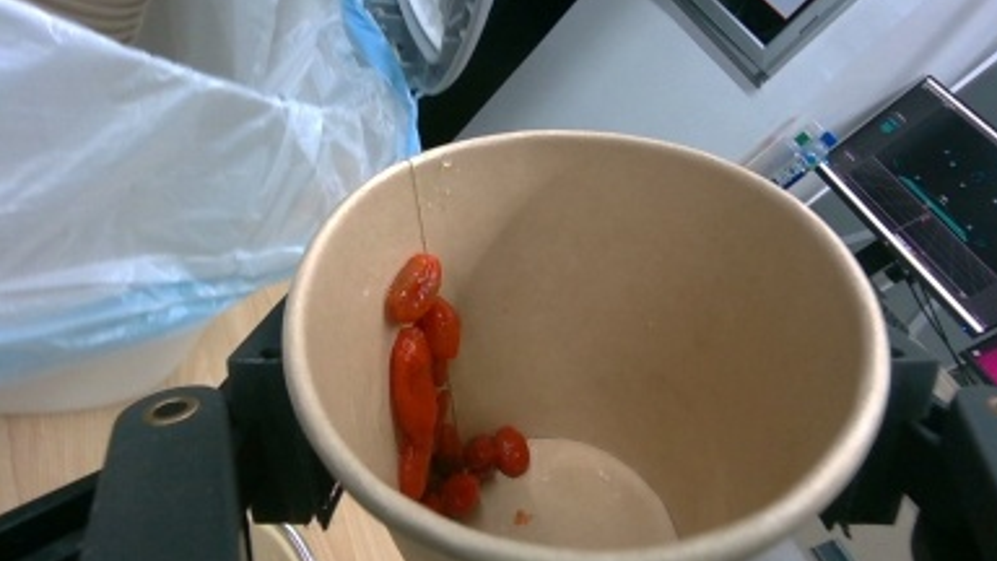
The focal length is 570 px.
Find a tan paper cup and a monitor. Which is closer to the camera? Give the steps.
Tan paper cup: at (673, 346), depth ≈ 11.3 cm
Monitor: at (951, 196), depth ≈ 142.8 cm
Comparison: 11.3 < 142.8
Closer: tan paper cup
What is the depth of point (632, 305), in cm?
11.9
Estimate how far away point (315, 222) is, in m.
0.212
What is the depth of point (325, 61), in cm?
25.8
